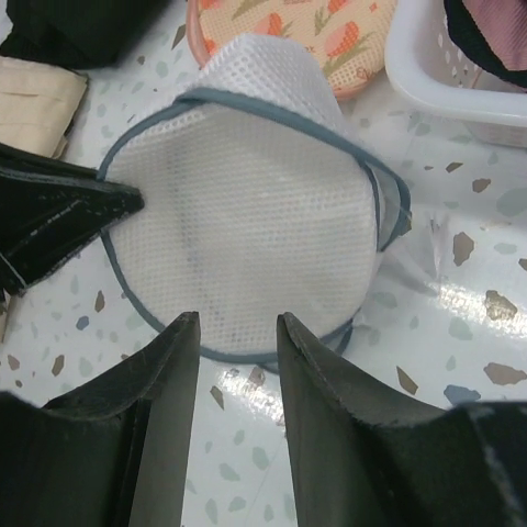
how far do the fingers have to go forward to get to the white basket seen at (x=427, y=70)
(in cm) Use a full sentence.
The along-axis distance from the fingertips to the white basket seen at (x=427, y=70) works out to 11.5 cm.
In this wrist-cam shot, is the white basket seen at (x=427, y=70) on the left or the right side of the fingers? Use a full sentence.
For alignment with the white basket seen at (x=427, y=70), the direction of travel is right.
